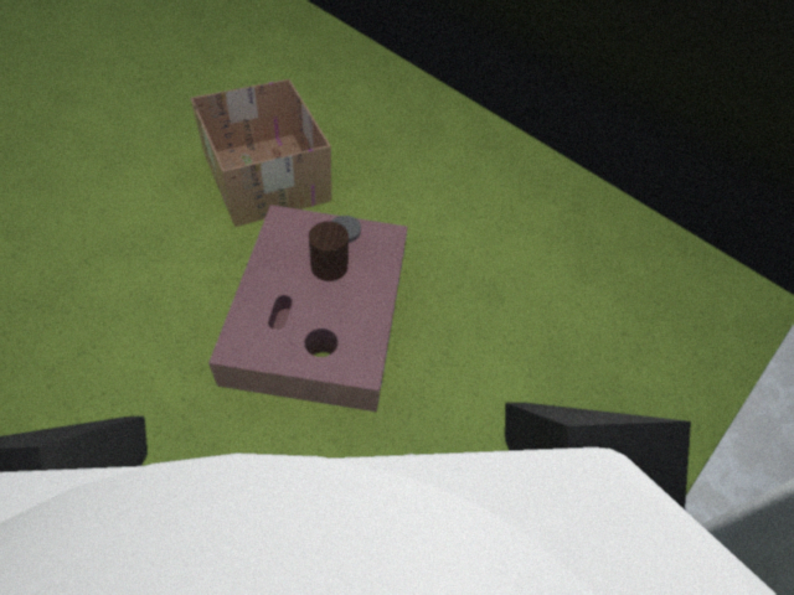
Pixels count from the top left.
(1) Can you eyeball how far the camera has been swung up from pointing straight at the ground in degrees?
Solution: 37
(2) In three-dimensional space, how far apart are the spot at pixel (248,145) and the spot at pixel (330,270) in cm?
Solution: 27
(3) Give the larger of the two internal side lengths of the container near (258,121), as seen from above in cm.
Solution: 12
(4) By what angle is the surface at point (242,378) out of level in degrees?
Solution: 90
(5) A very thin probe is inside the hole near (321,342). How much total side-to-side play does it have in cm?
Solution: 3
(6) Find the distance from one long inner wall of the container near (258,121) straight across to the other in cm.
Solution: 11
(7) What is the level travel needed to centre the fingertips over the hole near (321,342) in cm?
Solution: 20
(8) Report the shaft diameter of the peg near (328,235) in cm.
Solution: 4
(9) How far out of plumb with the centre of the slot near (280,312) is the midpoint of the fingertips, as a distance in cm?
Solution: 23
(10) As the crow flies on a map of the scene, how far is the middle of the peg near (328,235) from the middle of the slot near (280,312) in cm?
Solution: 7
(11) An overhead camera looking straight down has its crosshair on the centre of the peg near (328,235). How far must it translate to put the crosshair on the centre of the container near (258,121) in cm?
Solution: 19
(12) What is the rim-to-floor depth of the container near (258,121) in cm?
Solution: 8
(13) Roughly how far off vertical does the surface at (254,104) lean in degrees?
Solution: 0
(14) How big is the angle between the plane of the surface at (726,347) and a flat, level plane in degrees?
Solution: 0
